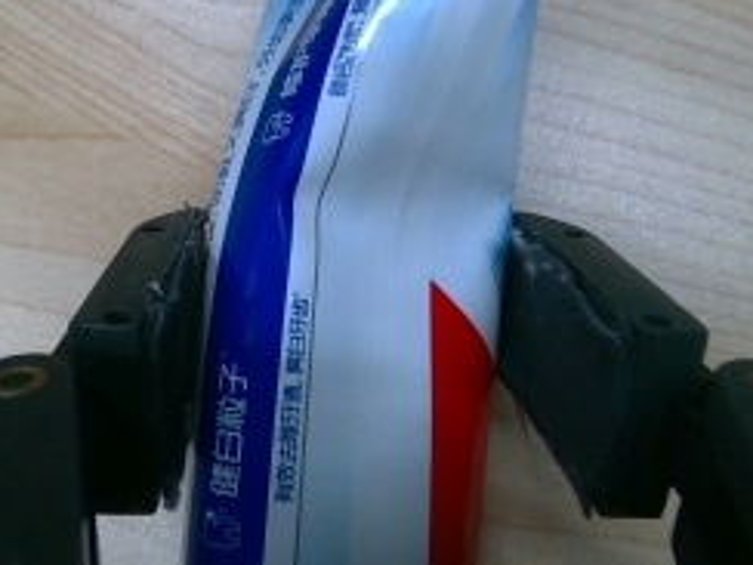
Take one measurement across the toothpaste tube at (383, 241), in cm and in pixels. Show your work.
Real size ≈ 3.6 cm
Opposite edges: (210, 221), (501, 255)
Size in the image = sqrt((501 - 210)^2 + (255 - 221)^2) = 293 px
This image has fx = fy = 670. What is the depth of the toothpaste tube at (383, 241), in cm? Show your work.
Distance from the camera = focal length * real size / size in the image = 670 * 3.6 / 293 = 8.2 cm
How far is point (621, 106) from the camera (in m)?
0.116
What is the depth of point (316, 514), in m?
0.077
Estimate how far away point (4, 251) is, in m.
0.121
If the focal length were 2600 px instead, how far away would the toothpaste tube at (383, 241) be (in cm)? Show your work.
Distance from the camera = focal length * real size / size in the image = 2600 * 3.6 / 293 = 31.9 cm
